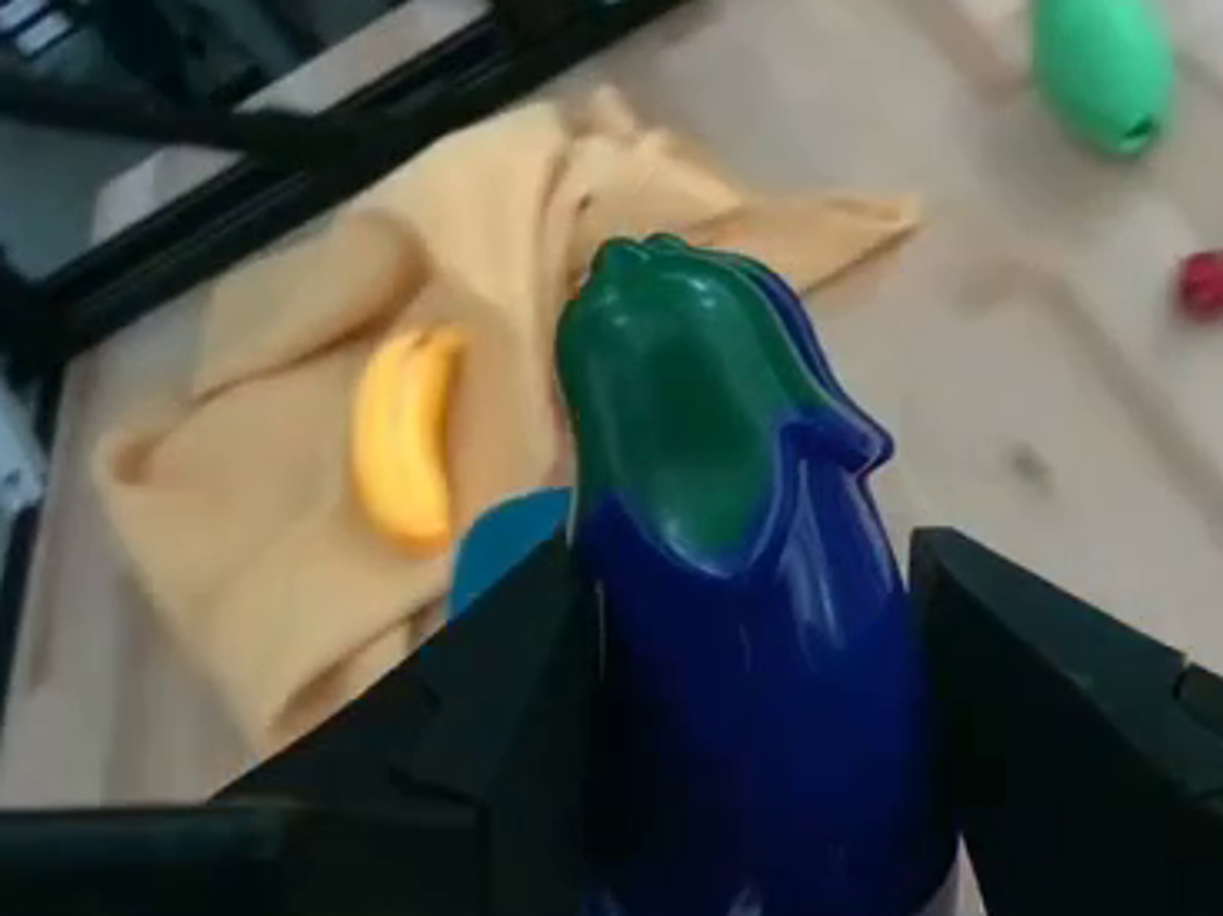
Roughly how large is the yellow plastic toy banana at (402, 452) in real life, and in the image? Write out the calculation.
True size ≈ 8.8 cm
Edge pixels: (396, 539), (411, 330)
Size in the image = √((411 - 396)² + (539 - 330)²) = 210 px
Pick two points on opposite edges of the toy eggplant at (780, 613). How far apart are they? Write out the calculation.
True size ≈ 2.6 cm
Edge pixels: (603, 619), (912, 609)
Size in the image = √((912 - 603)² + (619 - 609)²) = 309 px
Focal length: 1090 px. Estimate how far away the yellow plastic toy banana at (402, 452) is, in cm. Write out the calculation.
Distance from the camera = focal length · true size / size in the image = 1090 · 8.8 / 210 = 45.7 cm
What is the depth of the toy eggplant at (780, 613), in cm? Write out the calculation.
Distance from the camera = focal length · true size / size in the image = 1090 · 2.6 / 309 = 9.2 cm
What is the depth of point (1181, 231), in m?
0.380
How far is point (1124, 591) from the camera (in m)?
0.315
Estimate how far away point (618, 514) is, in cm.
9.1
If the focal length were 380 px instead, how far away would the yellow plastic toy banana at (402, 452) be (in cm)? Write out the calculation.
Distance from the camera = focal length · true size / size in the image = 380 · 8.8 / 210 = 15.9 cm
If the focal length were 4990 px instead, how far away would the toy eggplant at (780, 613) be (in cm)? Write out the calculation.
Distance from the camera = focal length · true size / size in the image = 4990 · 2.6 / 309 = 42.0 cm
